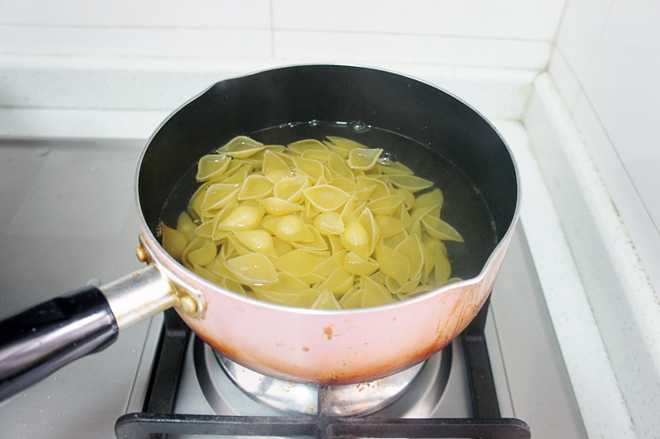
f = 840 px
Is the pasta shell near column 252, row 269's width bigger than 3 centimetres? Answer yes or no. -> No
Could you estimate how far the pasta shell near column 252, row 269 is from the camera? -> 40.0 centimetres
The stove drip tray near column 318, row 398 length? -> 11.6 centimetres
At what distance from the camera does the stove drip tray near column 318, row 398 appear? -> 39.1 centimetres
